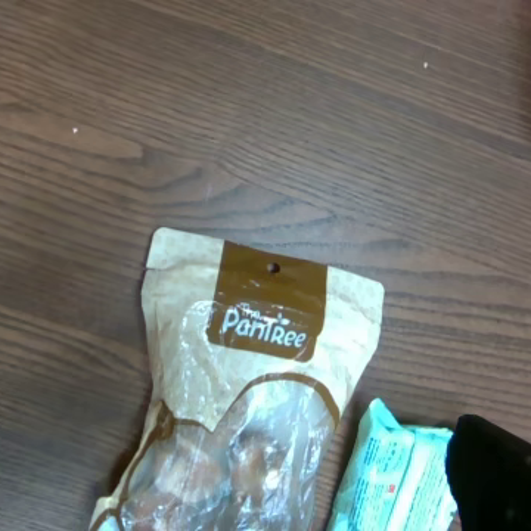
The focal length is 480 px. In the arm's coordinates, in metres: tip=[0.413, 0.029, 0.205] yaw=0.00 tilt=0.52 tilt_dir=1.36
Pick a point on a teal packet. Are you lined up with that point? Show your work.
Teal packet: pixel (396, 499)
Spot straight below the gripper: (175, 340)
Gap right in the picture ≈ 0.135 m
Gap up in the picture ≈ -0.096 m
Picture right, in the arm's axes = (cos(yaw), sin(yaw)) = (cos(0.00), sin(0.00)) = (1.000, 0.000)
Picture up, in the arm's axes = (-sin(yaw), cos(yaw)) = (0.000, 1.000)
Move = gap right · picture right + gap up · picture up = 0.135 · (1.000, 0.000) + (-0.096) · (0.000, 1.000) = (0.135, -0.096) m
Goal = tip + move = (0.413, 0.029) + (0.135, -0.096) = (0.548, -0.067) m
Distance to move = √(0.135² + (-0.096)²) = 0.166 m
Lined up (within 0.02 m)? 0.166 ≥ 0.02, so no
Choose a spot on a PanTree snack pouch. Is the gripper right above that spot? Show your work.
PanTree snack pouch: pixel (264, 319)
Spot straight below the gripper: (175, 340)
Gap right in the picture ≈ 0.053 m
Gap up in the picture ≈ 0.013 m
Picture right, in the arm's axes = (cos(yaw), sin(yaw)) = (cos(0.00), sin(0.00)) = (1.000, 0.000)
Picture up, in the arm's axes = (-sin(yaw), cos(yaw)) = (0.000, 1.000)
Move = gap right · picture right + gap up · picture up = 0.053 · (1.000, 0.000) + 0.013 · (0.000, 1.000) = (0.053, 0.013) m
Goal = tip + move = (0.413, 0.029) + (0.053, 0.013) = (0.466, 0.042) m
Distance to move = √(0.053² + 0.013²) = 0.055 m
Lined up (within 0.02 m)? 0.055 ≥ 0.02, so no
